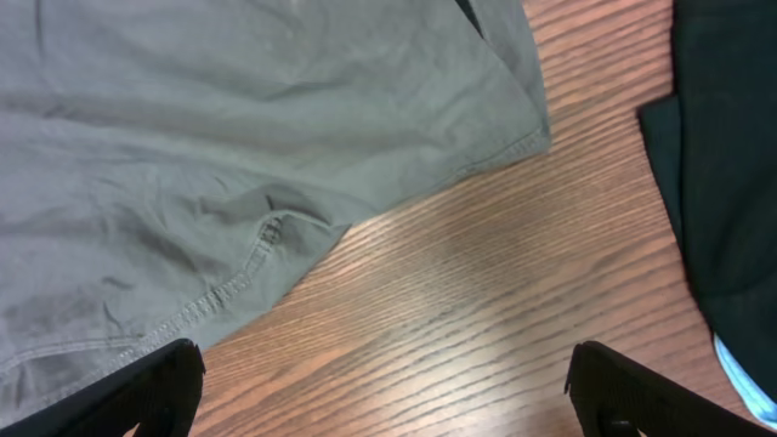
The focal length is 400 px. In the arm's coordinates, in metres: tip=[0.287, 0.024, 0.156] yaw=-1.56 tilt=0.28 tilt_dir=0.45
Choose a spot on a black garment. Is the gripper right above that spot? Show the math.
Black garment: pixel (710, 125)
Going straight down, the gripper lands at: (416, 226)
Gap right in the image ≈ 0.161 m
Gap up in the image ≈ 0.063 m
Image right, in the arm's axes = (cos(yaw), sin(yaw)) = (cos(-1.56), sin(-1.56)) = (0.011, -1.000)
Image up, in the arm's axes = (-sin(yaw), cos(yaw)) = (1.000, 0.011)
Move = gap right × image right + gap up × image up = 0.161 × (0.011, -1.000) + 0.063 × (1.000, 0.011) = (0.065, -0.160) m
Target = tip + move = (0.287, 0.024) + (0.065, -0.160) = (0.352, -0.136) m
Length of the move = √(0.065² + (-0.160)²) = 0.173 m
Lined up (within 0.02 m)? 0.173 ≥ 0.02, so no
